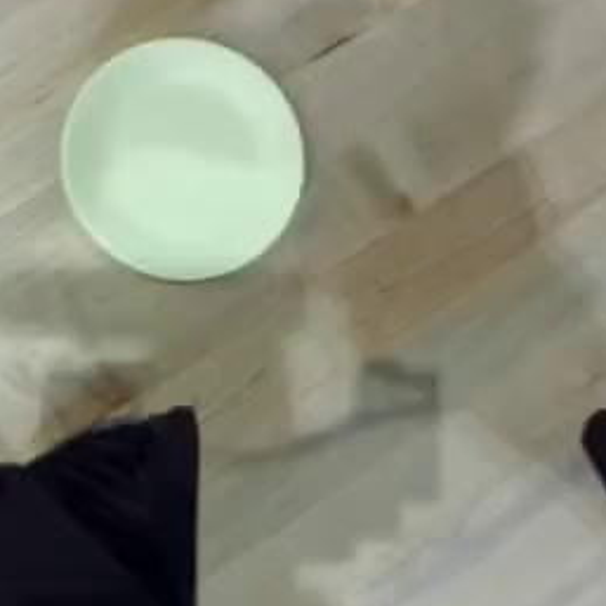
To grasp the plate, the gripper must open about 11.6 cm.
The plate lies at roughly 41.0 cm from the camera.
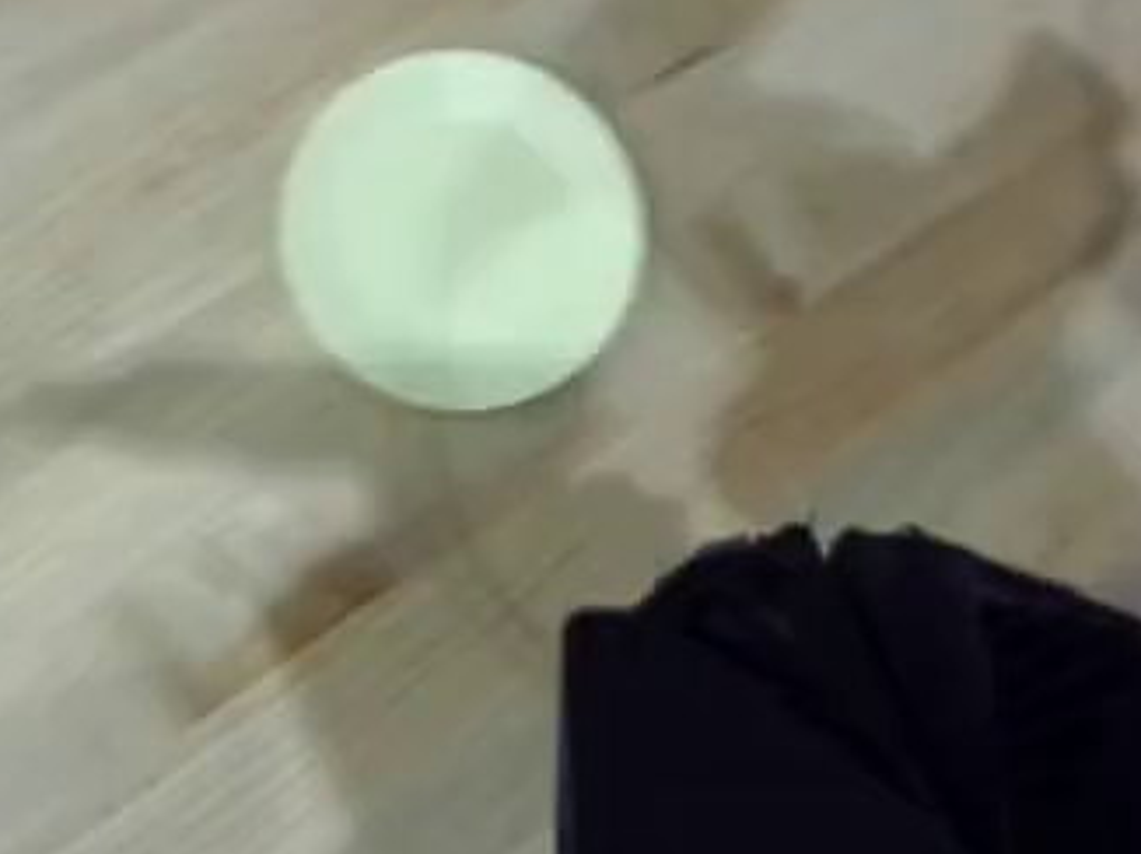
To grasp the cream plate, the gripper must open about 11.9 cm.
The cream plate lies at roughly 40.8 cm from the camera.
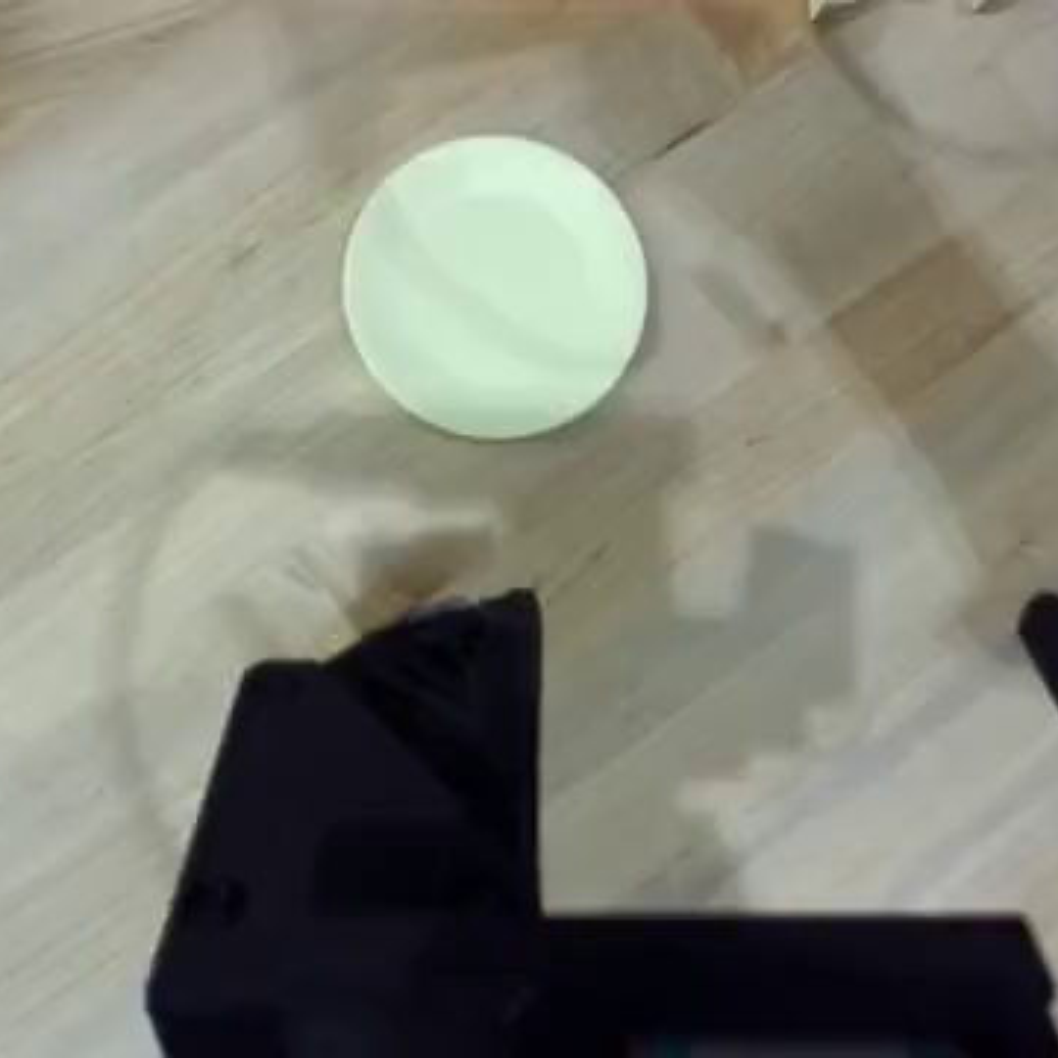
The cream plate lies at roughly 40.9 cm from the camera.
